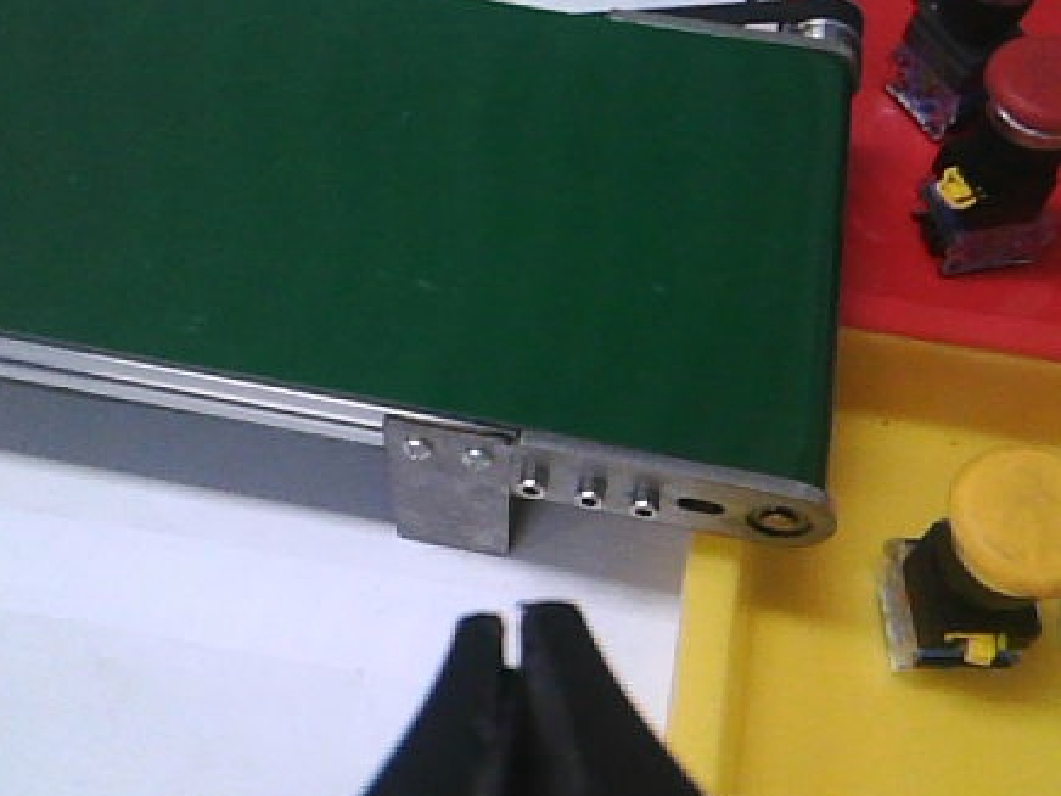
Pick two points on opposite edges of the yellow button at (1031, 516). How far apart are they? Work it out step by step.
True size ≈ 3.6 cm
Edge pixels: (1031, 449), (1031, 597)
Size in the image = 597 − 449 = 148 px
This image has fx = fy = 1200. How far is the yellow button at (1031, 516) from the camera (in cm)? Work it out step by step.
Distance from the camera = focal length × true size ÷ size in the image = 1200 × 3.6 ÷ 148 = 29.2 cm
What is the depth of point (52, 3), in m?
0.369
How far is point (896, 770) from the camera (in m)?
0.323
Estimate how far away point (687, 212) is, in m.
0.334
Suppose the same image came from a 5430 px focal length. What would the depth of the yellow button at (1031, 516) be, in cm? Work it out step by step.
Distance from the camera = focal length × true size ÷ size in the image = 5430 × 3.6 ÷ 148 = 132.1 cm
